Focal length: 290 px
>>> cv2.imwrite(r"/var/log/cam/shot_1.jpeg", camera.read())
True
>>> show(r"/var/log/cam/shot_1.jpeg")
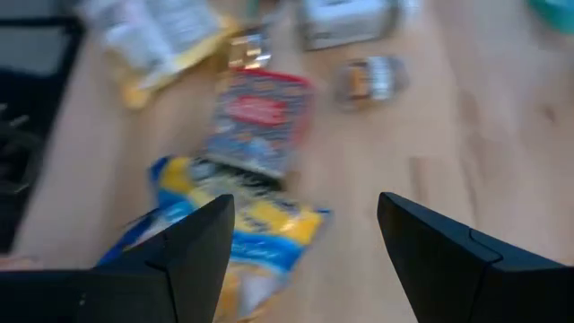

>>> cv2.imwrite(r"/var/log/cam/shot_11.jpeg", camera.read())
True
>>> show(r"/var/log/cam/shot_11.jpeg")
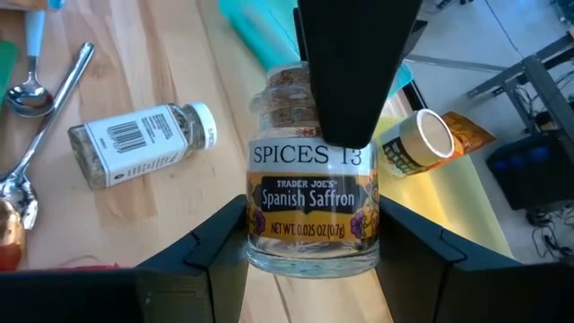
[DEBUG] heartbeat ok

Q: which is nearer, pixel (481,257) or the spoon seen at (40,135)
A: Pixel (481,257)
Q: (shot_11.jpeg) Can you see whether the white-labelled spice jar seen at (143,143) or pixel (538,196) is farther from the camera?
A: Pixel (538,196)
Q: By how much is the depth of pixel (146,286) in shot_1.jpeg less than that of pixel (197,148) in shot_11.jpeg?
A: 229 millimeters
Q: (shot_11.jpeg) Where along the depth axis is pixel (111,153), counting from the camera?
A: 224 millimeters
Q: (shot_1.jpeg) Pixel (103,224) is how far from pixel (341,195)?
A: 193 millimeters
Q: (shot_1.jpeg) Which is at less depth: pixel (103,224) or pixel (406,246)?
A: Pixel (406,246)
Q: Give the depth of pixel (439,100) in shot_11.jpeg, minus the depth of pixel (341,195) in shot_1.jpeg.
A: 1850 millimeters
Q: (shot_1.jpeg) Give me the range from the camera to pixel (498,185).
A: 231 millimeters
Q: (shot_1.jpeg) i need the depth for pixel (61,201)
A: 244 millimeters
